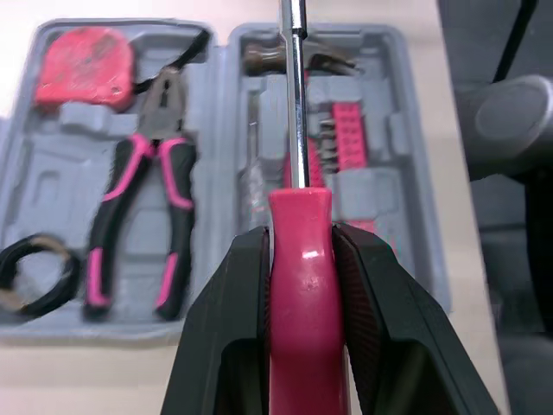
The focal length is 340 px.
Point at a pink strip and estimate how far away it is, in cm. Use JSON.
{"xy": [143, 149], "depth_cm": 20.2}
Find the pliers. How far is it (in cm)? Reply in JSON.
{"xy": [158, 136], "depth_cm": 20.5}
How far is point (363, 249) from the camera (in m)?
0.077
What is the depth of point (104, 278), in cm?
18.2
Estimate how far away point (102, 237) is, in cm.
18.4
